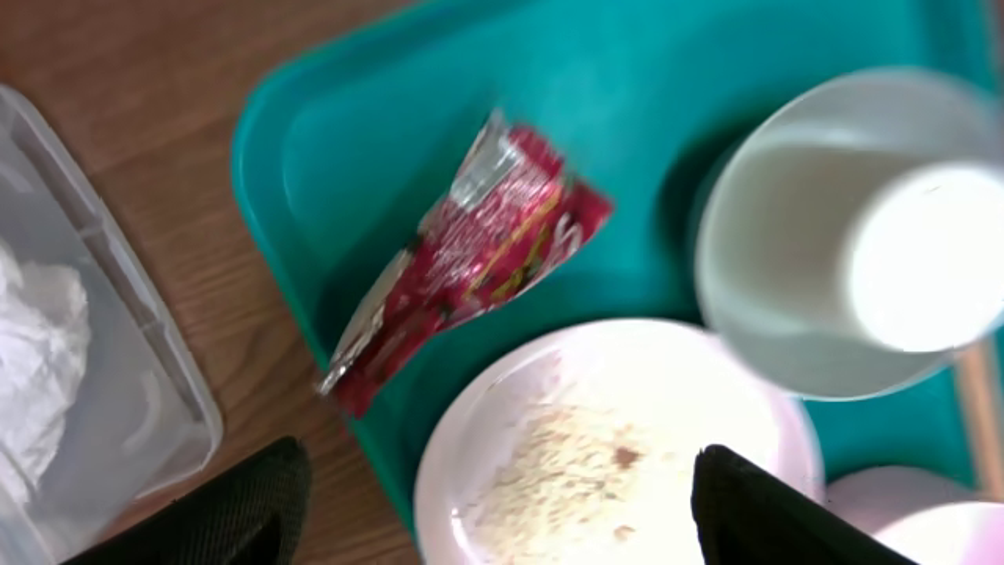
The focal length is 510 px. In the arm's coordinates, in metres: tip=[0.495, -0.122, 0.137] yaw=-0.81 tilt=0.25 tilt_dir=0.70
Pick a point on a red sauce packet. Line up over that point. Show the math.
Red sauce packet: pixel (469, 250)
Spot straight below the gripper: (497, 306)
Error right in the picture ≈ -0.011 m
Error up in the picture ≈ 0.023 m
Picture right, in the arm's axes = (cos(yaw), sin(yaw)) = (cos(-0.81), sin(-0.81)) = (0.689, -0.724)
Picture up, in the arm's axes = (-sin(yaw), cos(yaw)) = (0.724, 0.689)
Move = error right * picture right + error up * picture up = -0.011 * (0.689, -0.724) + 0.023 * (0.724, 0.689) = (0.009, 0.024) m
Target = tip + move = (0.495, -0.122) + (0.009, 0.024) = (0.504, -0.098) m
Distance to move = sqrt(0.009^2 + 0.024^2) = 0.026 m
Lined up before moving (within 0.02 m)? 0.026 >= 0.02, so no
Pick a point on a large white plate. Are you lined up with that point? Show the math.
Large white plate: pixel (629, 391)
Spot straight below the gripper: (497, 306)
Error right in the picture ≈ 0.061 m
Error up in the picture ≈ -0.043 m
Picture right, in the arm's axes = (cos(yaw), sin(yaw)) = (cos(-0.81), sin(-0.81)) = (0.689, -0.724)
Picture up, in the arm's axes = (-sin(yaw), cos(yaw)) = (0.724, 0.689)
Move = error right * picture right + error up * picture up = 0.061 * (0.689, -0.724) + (-0.043) * (0.724, 0.689) = (0.011, -0.074) m
Target = tip + move = (0.495, -0.122) + (0.011, -0.074) = (0.506, -0.196) m
Distance to move = sqrt(0.011^2 + (-0.074)^2) = 0.075 m
Lined up (within 0.02 m)? 0.075 >= 0.02, so no
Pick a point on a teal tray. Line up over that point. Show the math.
Teal tray: pixel (629, 79)
Spot straight below the gripper: (497, 306)
Error right in the picture ≈ 0.055 m
Error up in the picture ≈ 0.093 m
Picture right, in the arm's axes = (cos(yaw), sin(yaw)) = (cos(-0.81), sin(-0.81)) = (0.689, -0.724)
Picture up, in the arm's axes = (-sin(yaw), cos(yaw)) = (0.724, 0.689)
Move = error right * picture right + error up * picture up = 0.055 * (0.689, -0.724) + 0.093 * (0.724, 0.689) = (0.105, 0.024) m
Target = tip + move = (0.495, -0.122) + (0.105, 0.024) = (0.600, -0.098) m
Distance to move = sqrt(0.105^2 + 0.024^2) = 0.108 m
Lined up before moving (within 0.02 m)? 0.108 >= 0.02, so no
